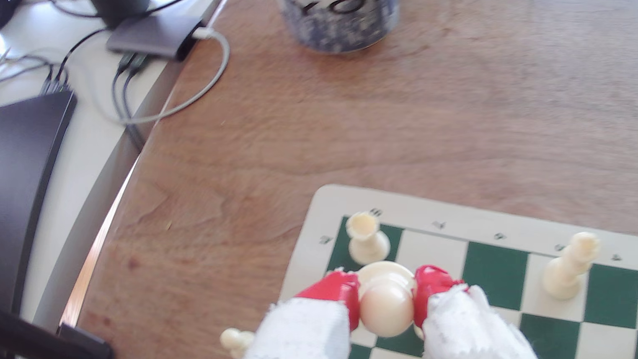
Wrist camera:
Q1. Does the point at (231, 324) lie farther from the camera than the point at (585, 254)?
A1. Yes

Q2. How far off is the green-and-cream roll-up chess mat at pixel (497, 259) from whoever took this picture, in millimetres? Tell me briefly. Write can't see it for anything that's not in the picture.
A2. Somewhere near 277 mm.

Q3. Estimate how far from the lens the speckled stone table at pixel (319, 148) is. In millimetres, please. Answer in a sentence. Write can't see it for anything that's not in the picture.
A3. can't see it

